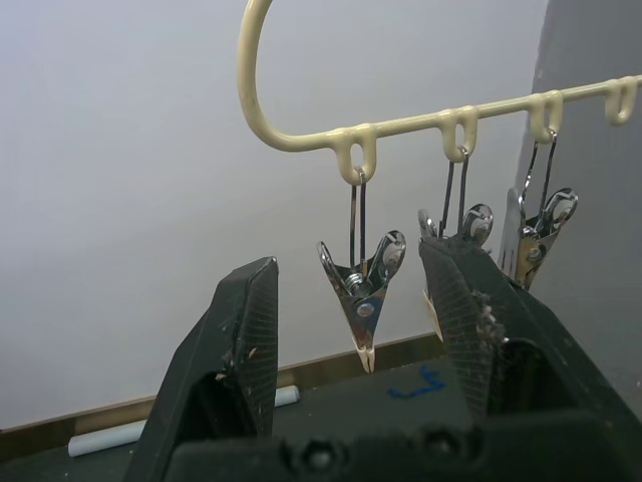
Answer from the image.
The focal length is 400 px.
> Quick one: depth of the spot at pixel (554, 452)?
1.9 in
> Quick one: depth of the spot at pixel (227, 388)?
2.6 in
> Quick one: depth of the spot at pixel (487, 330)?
2.6 in
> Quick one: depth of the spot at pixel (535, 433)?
2.0 in
